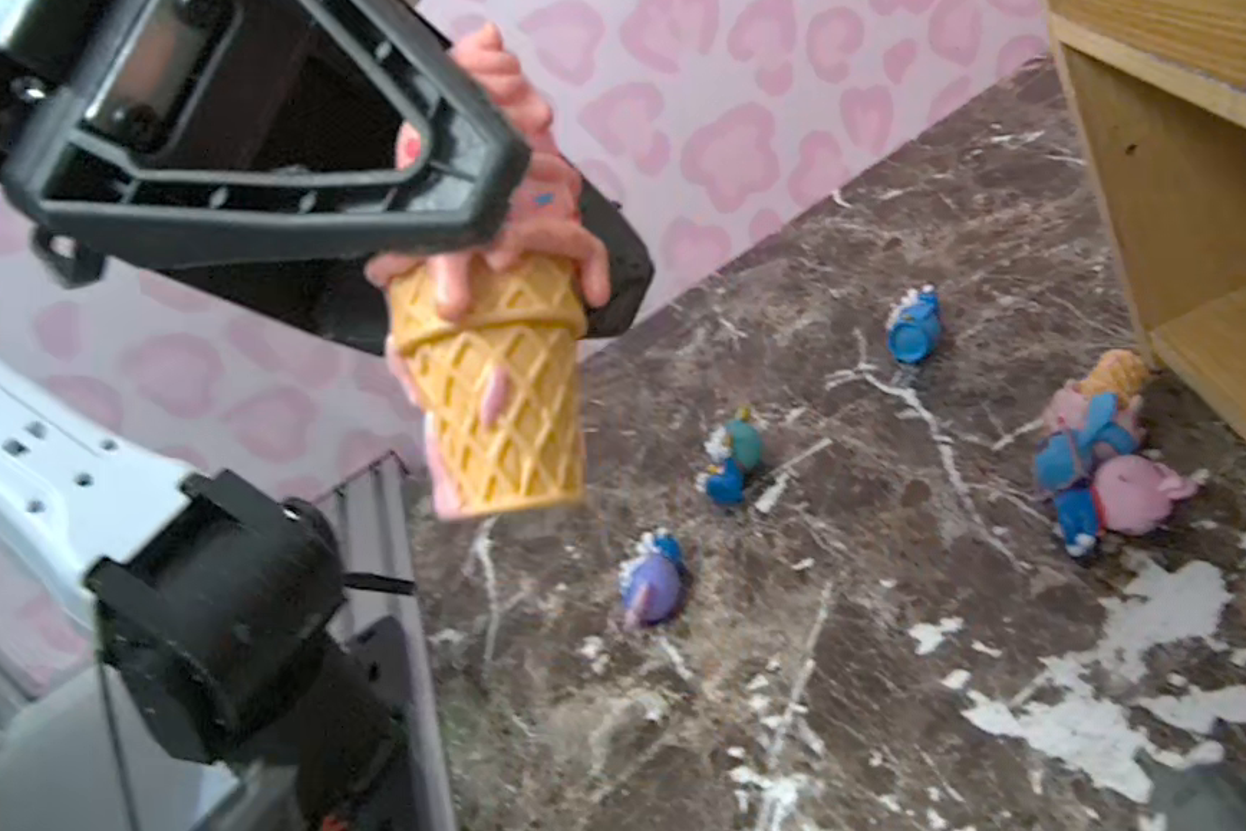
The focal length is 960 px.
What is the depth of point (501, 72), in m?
0.17
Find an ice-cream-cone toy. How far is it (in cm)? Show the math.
Position in the image: (493, 303)
Opposite edges: (387, 298), (603, 246)
Size in the image = √((603 − 387)² + (298 − 246)²) = 222 px
Real size ≈ 3.5 cm
Distance = focal length × real size / size in the image = 960 × 3.5 / 222 = 15.1 cm
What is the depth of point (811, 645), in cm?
41.1
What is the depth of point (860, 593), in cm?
42.3
